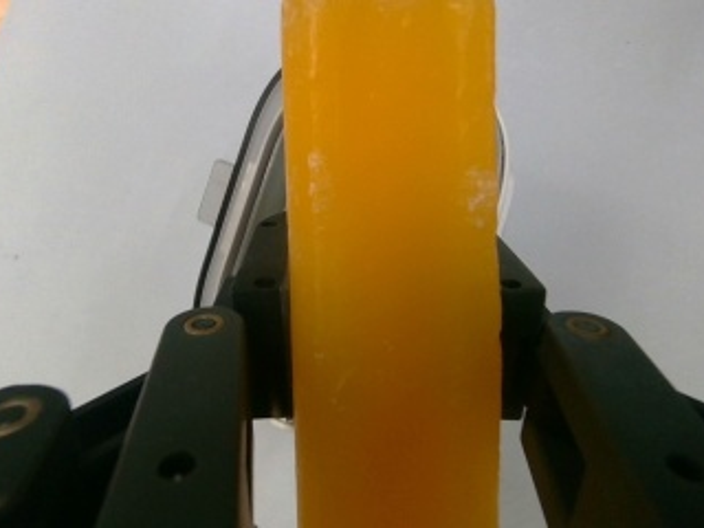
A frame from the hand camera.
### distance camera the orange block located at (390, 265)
7.2 cm or so.

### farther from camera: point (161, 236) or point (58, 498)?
Point (161, 236) is further away.

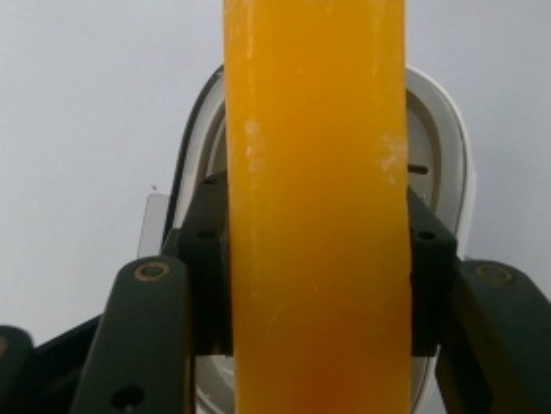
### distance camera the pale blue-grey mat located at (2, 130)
19.6 cm or so.

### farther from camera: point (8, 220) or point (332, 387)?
Point (8, 220) is further away.

